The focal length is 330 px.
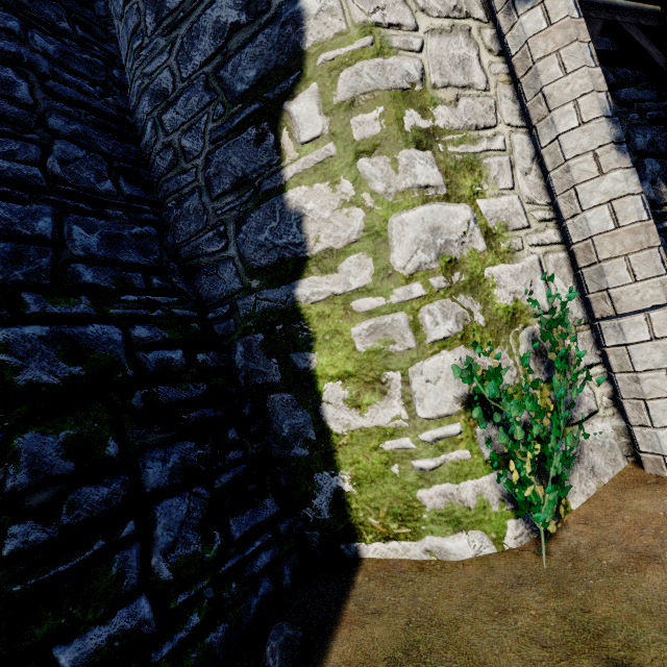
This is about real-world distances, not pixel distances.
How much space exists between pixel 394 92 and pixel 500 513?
3756 millimetres

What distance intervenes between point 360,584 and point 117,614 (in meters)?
1.74

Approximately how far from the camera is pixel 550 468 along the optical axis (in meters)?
2.49

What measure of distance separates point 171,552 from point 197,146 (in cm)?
395

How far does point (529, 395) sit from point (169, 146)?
4588mm

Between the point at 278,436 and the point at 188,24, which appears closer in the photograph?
the point at 278,436

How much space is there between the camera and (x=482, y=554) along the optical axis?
272cm

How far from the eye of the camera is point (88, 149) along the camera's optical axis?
3.80 meters

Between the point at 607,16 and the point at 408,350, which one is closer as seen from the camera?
the point at 408,350

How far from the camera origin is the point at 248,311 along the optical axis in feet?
11.7

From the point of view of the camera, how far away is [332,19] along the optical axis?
307 centimetres

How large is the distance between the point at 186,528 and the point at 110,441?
2.86ft

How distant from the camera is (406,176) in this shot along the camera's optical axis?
2941mm

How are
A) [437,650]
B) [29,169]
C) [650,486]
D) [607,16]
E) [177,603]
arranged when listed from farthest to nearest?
1. [607,16]
2. [29,169]
3. [650,486]
4. [177,603]
5. [437,650]

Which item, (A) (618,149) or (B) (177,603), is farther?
(A) (618,149)

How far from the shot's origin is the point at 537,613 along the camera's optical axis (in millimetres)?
2082

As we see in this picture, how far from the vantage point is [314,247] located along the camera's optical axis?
3176 millimetres

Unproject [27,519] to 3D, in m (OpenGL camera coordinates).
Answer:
(-1.82, -1.11, -1.99)

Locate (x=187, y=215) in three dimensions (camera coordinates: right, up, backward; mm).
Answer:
(-1705, 1377, -3883)

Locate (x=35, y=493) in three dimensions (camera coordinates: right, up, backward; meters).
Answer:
(-1.83, -0.98, -2.05)

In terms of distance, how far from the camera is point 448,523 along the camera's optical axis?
2.76m

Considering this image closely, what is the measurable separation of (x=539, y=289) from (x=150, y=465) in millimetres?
3714

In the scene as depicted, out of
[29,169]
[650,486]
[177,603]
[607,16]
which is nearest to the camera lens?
[177,603]
